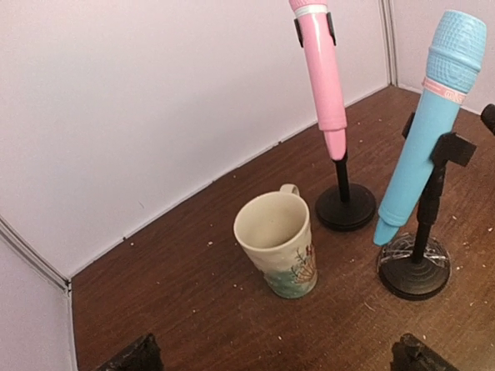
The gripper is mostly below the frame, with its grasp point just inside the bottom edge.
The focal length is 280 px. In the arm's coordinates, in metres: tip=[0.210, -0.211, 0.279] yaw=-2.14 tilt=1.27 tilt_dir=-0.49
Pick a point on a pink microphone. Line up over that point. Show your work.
Pink microphone: pixel (345, 208)
Where the gripper would land: below the picture
Gap right in the picture ≈ 0.062 m
Gap up in the picture ≈ 0.320 m
Picture right, in the arm's axes = (cos(yaw), sin(yaw)) = (cos(-2.14), sin(-2.14)) = (-0.539, -0.842)
Picture up, in the arm's axes = (-sin(yaw), cos(yaw)) = (0.842, -0.539)
Move = gap right × picture right + gap up × picture up = 0.062 × (-0.539, -0.842) + 0.320 × (0.842, -0.539) = (0.236, -0.225) m
Goal = tip + move = (0.210, -0.211) + (0.236, -0.225) = (0.446, -0.436) m
Length of the move = √(0.236² + (-0.225)²) = 0.326 m
Lined up before moving (within 0.02 m)? 0.326 ≥ 0.02, so no
